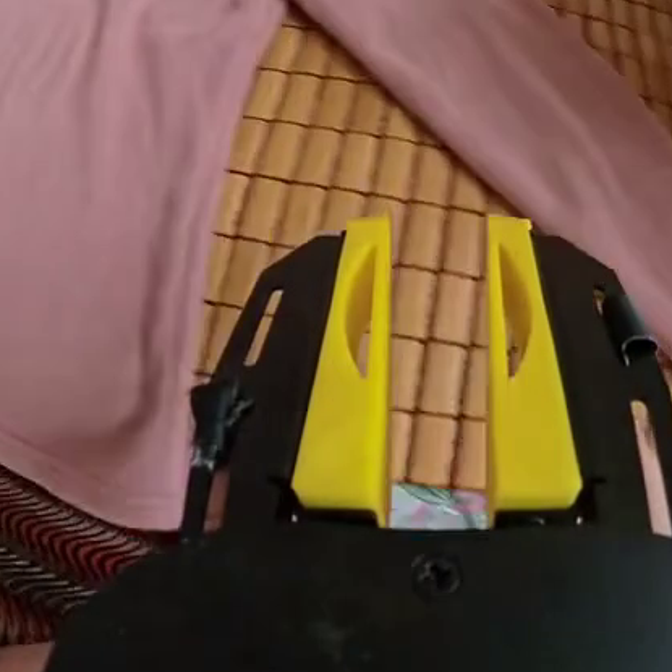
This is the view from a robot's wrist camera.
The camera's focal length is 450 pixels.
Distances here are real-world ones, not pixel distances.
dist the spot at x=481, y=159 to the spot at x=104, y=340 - 27 cm
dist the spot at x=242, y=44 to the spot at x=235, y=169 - 10 cm
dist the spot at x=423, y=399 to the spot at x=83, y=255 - 23 cm
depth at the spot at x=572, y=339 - 8 cm
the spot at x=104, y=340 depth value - 27 cm
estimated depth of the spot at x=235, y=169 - 28 cm
